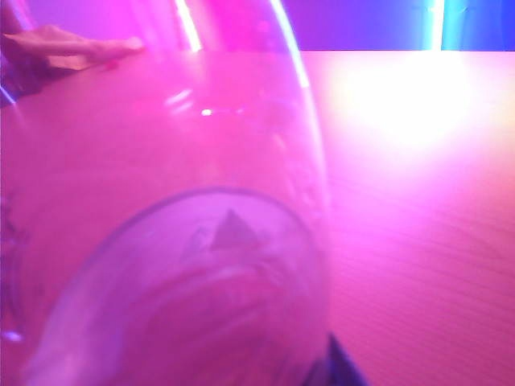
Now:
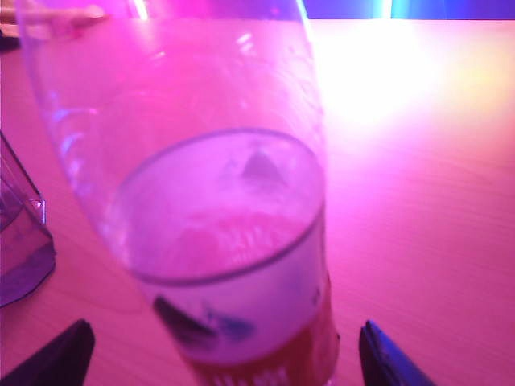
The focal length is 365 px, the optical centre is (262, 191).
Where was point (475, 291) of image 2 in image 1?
out of view
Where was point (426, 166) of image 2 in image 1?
[426, 227]
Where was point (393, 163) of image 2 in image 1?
[387, 220]
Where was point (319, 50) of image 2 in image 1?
[337, 83]
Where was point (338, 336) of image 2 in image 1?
out of view
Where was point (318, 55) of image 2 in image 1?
[334, 90]
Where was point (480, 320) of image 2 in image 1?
out of view
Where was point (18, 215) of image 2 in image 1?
out of view
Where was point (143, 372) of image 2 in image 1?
out of view
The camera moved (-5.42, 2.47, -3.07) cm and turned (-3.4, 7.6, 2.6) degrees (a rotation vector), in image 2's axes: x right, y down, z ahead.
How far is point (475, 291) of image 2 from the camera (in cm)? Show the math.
In image 1: out of view, so can't triangulate
Depth by eye ≈ 20.7 cm
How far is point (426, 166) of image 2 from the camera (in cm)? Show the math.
In image 1: (426, 227)
Lens distortion: small
With the camera's turn undone = (426, 227) rotated by (3.4, -7.6, -2.6) degrees = (371, 198)
Disparity in x = 371 − 426 = -55 px
Pixels from centre = 371 − 262 = 109 px
Depth = (focal length × move right − pixels from centre × move ahead) ÷ disparity = (365 × (-5.42) − 109 × (-3.07)) ÷ (-55) = (-1978.3 − (-334.63)) ÷ (-55) = -1643.67 ÷ (-55) = 29.9 cm
